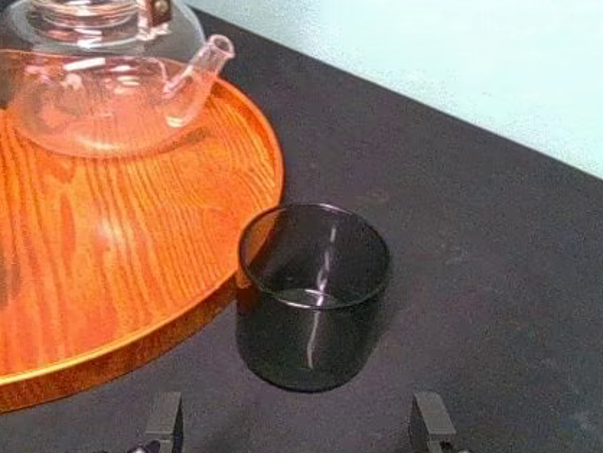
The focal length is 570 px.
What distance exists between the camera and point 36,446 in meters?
0.222

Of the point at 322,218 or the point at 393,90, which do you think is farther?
the point at 393,90

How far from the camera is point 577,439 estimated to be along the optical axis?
0.812 feet

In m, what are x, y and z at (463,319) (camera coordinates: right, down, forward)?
(0.083, 0.048, 0.295)

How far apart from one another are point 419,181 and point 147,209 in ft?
0.587

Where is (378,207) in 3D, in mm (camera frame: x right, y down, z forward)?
(48, -12, 362)

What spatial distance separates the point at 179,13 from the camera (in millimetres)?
354

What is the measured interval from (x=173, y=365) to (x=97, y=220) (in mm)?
113

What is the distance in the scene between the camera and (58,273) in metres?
0.291

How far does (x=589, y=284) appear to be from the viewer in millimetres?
322

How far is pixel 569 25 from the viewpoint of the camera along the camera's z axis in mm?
383

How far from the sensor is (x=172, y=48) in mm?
345

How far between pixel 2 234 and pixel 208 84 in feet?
0.483

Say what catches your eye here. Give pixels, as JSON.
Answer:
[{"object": "glass", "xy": [310, 295]}]

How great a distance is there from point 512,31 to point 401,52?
0.305ft

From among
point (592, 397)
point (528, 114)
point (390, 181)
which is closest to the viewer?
point (592, 397)

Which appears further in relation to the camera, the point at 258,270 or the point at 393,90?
the point at 393,90

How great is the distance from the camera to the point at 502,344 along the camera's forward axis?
28.5cm
